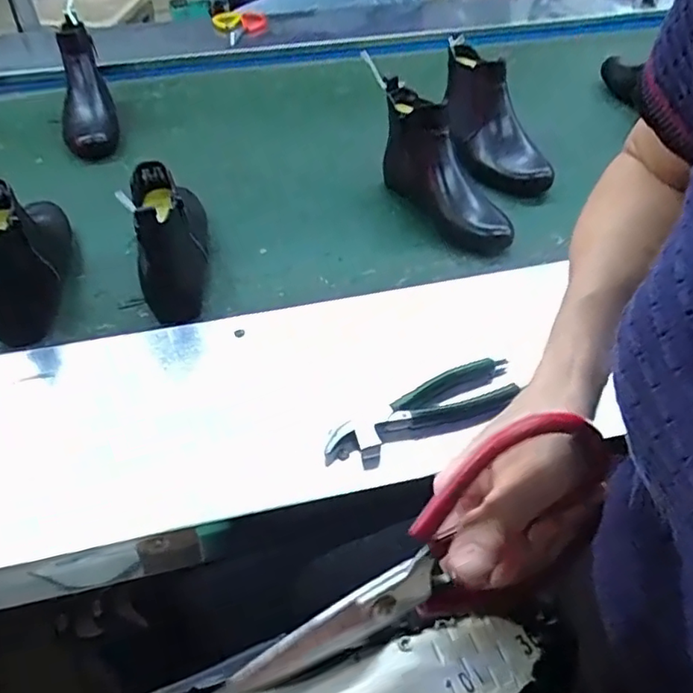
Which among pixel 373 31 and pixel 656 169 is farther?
pixel 373 31

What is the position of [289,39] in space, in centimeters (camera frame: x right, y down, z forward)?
(-11.9, -63.2, 122.8)

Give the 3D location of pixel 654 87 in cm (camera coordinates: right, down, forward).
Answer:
(15.7, -13.2, 30.6)

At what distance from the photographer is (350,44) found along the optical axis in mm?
1259

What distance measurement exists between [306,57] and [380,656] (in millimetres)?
1185

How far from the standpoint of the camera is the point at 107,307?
2.184 feet

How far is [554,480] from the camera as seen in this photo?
265 mm

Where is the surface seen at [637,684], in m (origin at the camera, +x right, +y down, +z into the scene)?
(0.166, 0.193, 0.335)

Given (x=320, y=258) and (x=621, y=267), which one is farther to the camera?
(x=320, y=258)

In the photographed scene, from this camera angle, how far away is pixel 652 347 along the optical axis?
21.5cm

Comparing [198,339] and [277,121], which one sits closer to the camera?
[198,339]

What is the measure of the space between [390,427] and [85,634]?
2.033 feet

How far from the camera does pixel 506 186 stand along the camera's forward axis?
0.829 metres

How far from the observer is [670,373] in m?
0.206

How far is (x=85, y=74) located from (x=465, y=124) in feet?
1.874

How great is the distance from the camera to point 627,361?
0.231 metres

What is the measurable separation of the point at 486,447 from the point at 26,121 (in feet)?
3.475

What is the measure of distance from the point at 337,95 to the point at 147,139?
375 millimetres

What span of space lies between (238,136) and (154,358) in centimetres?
55.9

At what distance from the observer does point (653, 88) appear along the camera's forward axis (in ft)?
1.007

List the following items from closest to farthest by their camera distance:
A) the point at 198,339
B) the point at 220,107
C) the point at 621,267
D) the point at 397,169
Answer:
the point at 621,267 < the point at 198,339 < the point at 397,169 < the point at 220,107

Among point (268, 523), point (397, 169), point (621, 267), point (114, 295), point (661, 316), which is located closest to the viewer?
point (661, 316)

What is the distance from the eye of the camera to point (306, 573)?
461mm
